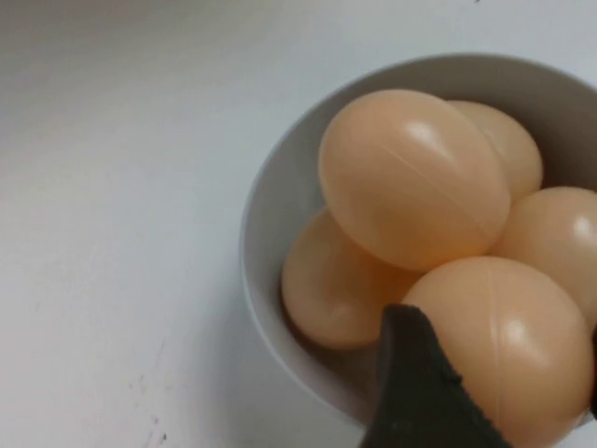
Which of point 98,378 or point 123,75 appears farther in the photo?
point 123,75

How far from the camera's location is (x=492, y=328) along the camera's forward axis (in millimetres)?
116

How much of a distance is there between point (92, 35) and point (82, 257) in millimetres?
165

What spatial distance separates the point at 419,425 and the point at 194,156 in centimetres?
24.6

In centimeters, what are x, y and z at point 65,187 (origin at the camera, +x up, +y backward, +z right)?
(2.3, -31.5, -12.9)

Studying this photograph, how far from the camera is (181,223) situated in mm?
279

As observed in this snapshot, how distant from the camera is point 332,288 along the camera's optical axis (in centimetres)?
17.3

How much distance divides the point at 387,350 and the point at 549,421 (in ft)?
0.13

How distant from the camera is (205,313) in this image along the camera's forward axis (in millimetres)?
252

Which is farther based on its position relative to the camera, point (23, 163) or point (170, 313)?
point (23, 163)

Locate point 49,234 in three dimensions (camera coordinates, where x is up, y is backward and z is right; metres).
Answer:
(-0.003, -0.302, -0.132)

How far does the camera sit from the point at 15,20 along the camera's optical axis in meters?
0.41

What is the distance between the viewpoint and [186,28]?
1.139 ft

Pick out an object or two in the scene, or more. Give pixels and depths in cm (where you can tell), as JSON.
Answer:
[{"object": "held egg", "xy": [508, 345], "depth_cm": 11.4}, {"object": "bowl", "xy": [270, 232]}]

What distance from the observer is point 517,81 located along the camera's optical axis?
0.592 feet

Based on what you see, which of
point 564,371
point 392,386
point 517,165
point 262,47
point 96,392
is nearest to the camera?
point 392,386

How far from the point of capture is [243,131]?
0.967ft

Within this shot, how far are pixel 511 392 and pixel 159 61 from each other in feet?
0.96
